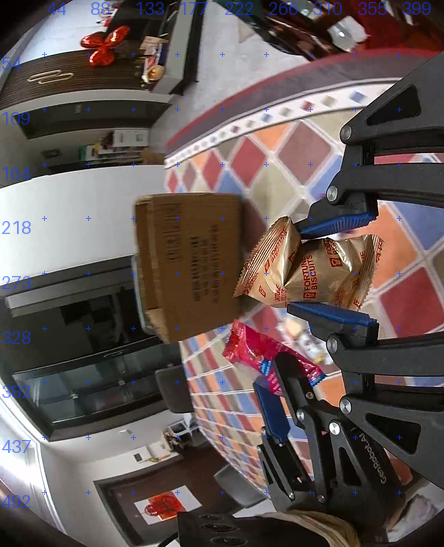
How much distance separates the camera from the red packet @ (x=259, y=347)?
148 mm

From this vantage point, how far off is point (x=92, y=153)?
2669 mm

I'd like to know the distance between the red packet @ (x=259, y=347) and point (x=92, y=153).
4169 mm

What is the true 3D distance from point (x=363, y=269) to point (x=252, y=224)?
246 mm

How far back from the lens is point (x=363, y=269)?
99 mm

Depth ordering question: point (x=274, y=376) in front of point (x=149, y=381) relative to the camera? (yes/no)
yes

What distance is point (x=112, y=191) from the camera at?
1089 mm

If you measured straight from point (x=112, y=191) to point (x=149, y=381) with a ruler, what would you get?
1635 mm

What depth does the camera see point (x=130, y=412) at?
1529 mm

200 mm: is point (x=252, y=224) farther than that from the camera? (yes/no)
yes

